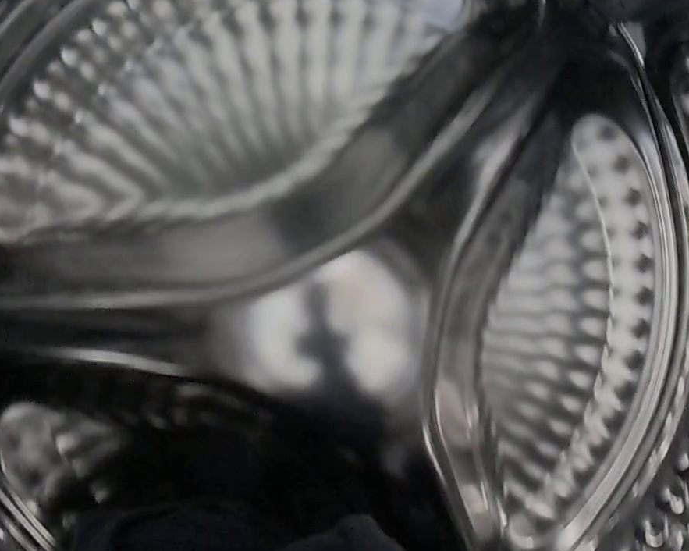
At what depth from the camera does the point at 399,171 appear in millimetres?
182

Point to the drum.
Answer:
(240, 118)

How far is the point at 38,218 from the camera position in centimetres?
18.6

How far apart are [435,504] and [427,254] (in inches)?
4.94

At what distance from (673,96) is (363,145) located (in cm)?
21.2

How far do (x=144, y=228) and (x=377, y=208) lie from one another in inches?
4.09

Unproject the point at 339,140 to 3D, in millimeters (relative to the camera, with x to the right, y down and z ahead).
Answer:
(-3, -59, 181)

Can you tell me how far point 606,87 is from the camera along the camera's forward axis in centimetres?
22.4

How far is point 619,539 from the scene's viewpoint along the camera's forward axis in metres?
0.204

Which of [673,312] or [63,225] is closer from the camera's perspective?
[63,225]

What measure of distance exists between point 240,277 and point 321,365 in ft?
0.171

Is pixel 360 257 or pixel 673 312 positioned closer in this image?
pixel 360 257

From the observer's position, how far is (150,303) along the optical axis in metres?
0.180

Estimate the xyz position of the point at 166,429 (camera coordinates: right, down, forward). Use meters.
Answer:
(-0.091, 0.072, 0.186)

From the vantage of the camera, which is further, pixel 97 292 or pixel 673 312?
pixel 673 312

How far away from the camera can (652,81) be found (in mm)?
222

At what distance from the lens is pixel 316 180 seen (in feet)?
0.591

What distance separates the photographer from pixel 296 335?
178mm
